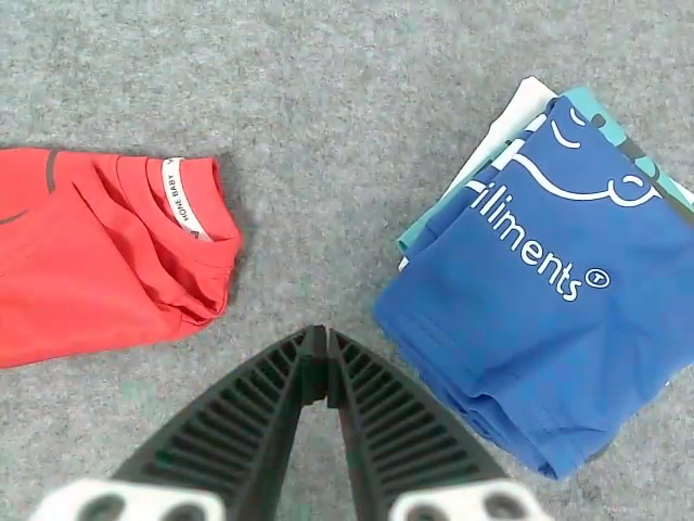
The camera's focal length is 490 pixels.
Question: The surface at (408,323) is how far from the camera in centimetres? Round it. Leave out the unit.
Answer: 25

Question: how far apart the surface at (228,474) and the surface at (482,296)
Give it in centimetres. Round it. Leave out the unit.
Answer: 19

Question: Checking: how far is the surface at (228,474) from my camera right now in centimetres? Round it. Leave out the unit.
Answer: 8

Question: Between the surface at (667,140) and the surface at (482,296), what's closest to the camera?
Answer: surface at (482,296)

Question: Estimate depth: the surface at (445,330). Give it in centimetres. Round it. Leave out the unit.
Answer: 25

